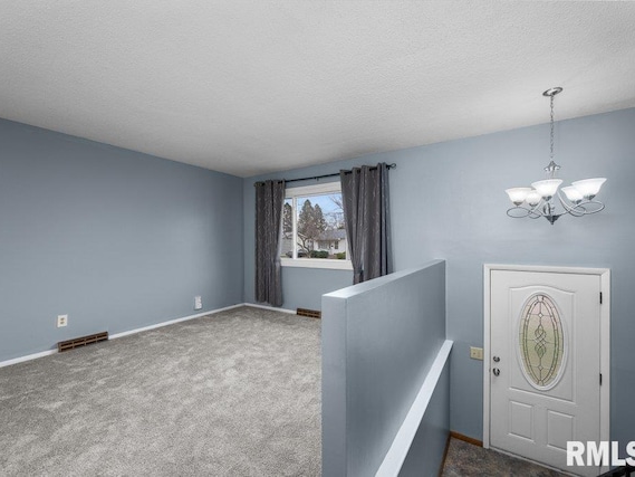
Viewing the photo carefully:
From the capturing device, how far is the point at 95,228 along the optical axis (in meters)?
3.34

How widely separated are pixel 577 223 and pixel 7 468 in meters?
4.30

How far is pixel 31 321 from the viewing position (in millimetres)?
2845

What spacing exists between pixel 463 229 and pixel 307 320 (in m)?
2.34

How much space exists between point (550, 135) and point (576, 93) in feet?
2.00

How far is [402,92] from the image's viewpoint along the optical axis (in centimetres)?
221

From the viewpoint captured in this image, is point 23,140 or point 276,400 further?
point 23,140

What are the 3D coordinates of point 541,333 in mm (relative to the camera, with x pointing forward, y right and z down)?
(2883, 2240, 948)

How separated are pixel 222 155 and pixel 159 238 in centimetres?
144

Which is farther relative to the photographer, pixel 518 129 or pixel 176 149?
pixel 176 149

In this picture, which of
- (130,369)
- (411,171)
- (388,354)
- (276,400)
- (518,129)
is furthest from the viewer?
(411,171)

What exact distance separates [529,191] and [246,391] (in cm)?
265

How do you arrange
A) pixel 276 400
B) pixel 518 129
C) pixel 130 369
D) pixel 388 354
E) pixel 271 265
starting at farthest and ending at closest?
1. pixel 271 265
2. pixel 518 129
3. pixel 130 369
4. pixel 276 400
5. pixel 388 354

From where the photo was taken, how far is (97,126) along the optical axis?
2875 mm

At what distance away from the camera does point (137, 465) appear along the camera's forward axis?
1425mm

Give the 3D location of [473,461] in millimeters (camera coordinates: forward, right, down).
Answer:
(2878, 1560, 2231)

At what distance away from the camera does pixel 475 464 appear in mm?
2847

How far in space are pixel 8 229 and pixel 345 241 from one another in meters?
3.66

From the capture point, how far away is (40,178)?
2931 mm

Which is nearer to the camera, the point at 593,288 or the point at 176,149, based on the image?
the point at 593,288

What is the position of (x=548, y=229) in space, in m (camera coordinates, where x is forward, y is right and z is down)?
(2.80, 2.24, -0.09)

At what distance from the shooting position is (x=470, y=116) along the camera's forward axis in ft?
8.72

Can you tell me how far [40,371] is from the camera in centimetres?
247
